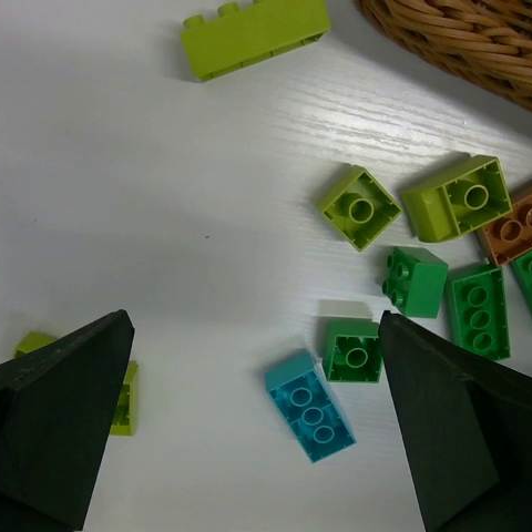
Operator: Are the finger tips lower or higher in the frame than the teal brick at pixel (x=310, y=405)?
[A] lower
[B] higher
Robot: B
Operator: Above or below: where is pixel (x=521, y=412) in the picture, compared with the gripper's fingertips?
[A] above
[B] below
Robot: B
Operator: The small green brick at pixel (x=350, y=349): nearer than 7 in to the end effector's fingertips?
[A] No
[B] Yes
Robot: B
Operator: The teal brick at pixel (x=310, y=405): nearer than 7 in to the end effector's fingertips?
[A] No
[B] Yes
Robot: B
